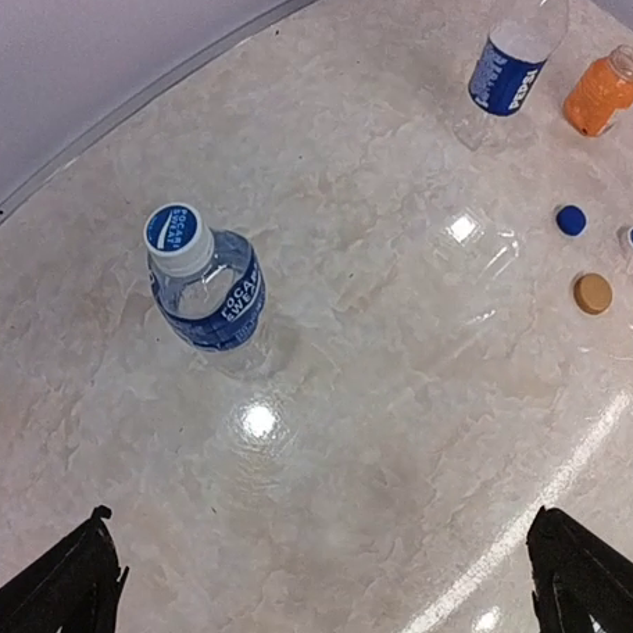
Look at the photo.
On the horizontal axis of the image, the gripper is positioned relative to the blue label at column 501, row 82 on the left.
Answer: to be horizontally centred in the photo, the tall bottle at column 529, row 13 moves left.
